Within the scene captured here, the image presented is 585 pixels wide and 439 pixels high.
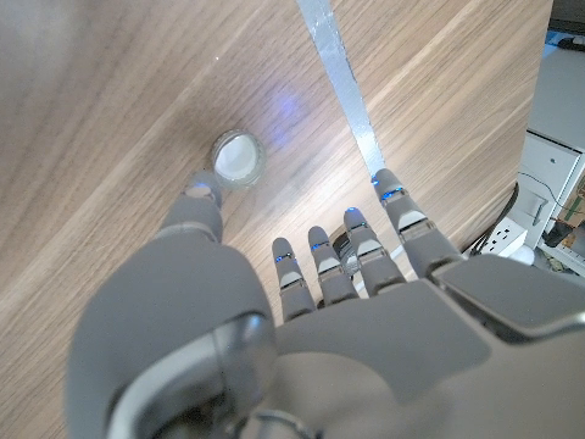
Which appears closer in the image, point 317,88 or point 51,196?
point 51,196

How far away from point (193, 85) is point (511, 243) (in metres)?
0.610

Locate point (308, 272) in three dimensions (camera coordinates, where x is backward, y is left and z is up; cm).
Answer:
(-32.3, -2.0, -5.9)

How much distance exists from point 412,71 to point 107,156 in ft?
0.786

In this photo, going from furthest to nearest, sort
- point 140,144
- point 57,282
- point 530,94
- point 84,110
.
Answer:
point 530,94
point 57,282
point 140,144
point 84,110

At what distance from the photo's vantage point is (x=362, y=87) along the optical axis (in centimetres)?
22.2

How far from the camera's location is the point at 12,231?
0.528 ft

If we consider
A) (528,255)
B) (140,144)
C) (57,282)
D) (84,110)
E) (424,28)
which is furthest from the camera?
(528,255)

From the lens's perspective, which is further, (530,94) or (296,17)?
(530,94)

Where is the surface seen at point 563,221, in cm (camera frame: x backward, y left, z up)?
(-147.6, -146.6, -1.3)

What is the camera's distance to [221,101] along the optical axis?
0.582ft

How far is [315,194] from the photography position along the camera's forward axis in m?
0.264

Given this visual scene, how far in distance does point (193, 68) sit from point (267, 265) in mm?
183

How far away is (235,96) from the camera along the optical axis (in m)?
0.180

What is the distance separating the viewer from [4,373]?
8.30 inches

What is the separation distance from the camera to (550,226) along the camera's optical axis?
1603 mm

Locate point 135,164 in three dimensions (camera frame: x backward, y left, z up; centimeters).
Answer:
(-17.3, 10.0, 3.2)

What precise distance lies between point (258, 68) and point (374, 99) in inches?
4.24

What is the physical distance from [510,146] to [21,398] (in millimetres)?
627

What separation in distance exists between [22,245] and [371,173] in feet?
0.933

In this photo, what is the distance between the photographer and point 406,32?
213 mm

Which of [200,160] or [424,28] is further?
[424,28]

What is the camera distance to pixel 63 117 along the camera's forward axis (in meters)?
0.145
